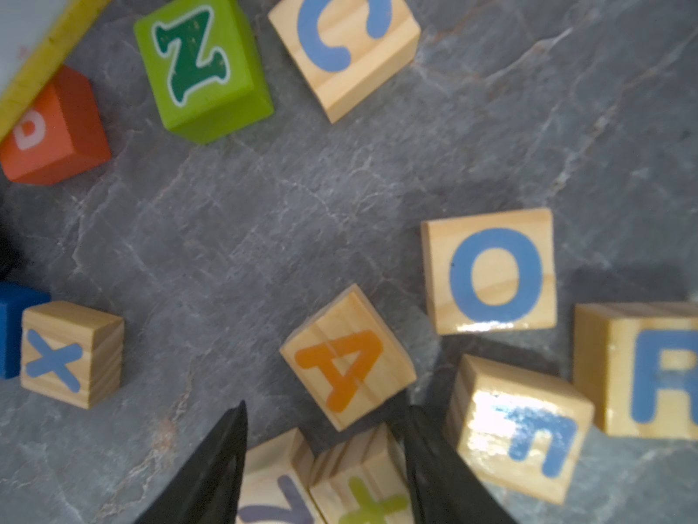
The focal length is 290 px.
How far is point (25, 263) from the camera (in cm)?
12.0
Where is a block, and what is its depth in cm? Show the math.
Pixel: (490, 264)
Edges: (486, 214), (494, 330)
Apparent size = √((494 - 486)² + (330 - 214)²) = 116 px
Actual size ≈ 2.9 cm
Distance from the camera = focal length · actual size / apparent size = 290 · 2.9 / 116 = 7.2 cm
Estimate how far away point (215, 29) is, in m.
0.078
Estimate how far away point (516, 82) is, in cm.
8.3
